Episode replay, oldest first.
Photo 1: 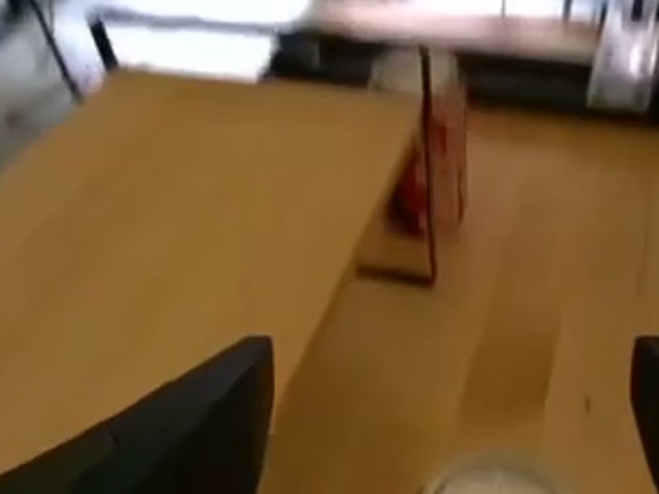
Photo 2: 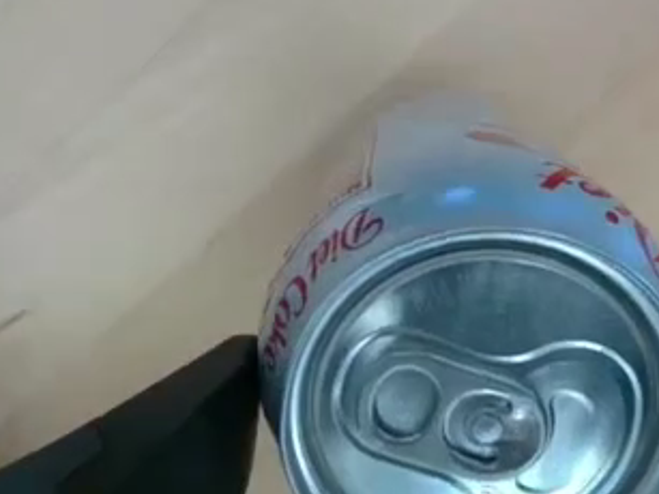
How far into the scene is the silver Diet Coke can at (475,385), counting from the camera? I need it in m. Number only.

0.096

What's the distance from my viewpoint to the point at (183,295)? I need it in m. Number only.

0.219

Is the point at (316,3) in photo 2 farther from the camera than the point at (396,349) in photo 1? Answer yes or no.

no

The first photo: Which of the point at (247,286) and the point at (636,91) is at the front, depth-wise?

point at (247,286)

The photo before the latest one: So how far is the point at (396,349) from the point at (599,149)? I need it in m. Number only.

0.247

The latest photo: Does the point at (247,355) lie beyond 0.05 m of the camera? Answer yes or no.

yes

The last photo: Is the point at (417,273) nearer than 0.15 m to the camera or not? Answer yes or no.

yes

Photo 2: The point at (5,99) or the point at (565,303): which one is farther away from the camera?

point at (5,99)

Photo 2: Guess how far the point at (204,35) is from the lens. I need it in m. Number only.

0.199

